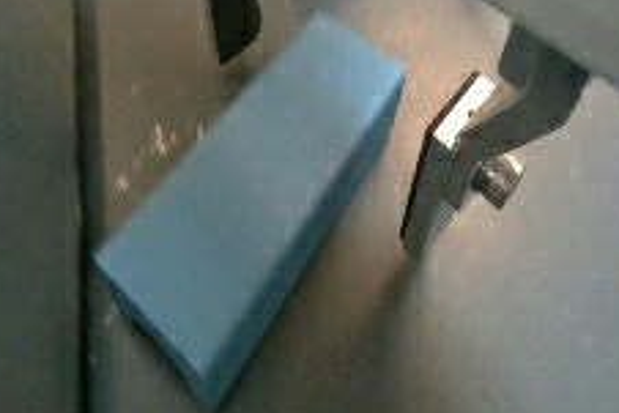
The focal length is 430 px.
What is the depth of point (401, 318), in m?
0.129
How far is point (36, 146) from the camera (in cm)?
12.6
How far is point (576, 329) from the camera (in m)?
0.131
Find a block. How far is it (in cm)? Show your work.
Position in the image: (212, 255)
Edges: (153, 335), (355, 33)
Span in the image = sqrt((355 - 153)^2 + (335 - 33)^2) = 363 px
Real span ≈ 10.0 cm
Distance = focal length * real span / span in the image = 430 * 10.0 / 363 = 11.8 cm
